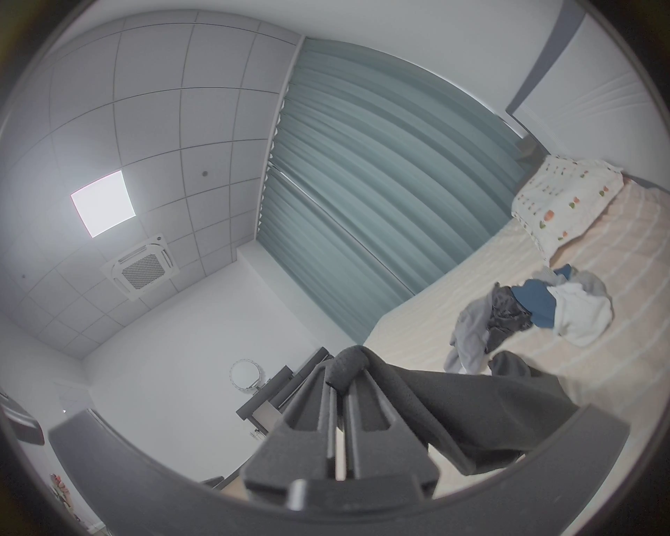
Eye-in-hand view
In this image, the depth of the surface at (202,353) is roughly 91.9 inches.
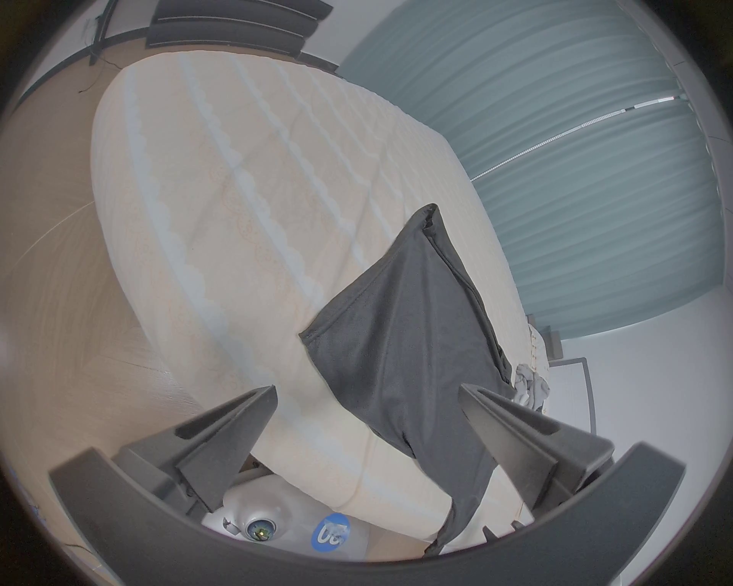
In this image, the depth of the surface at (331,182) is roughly 8.3 inches.
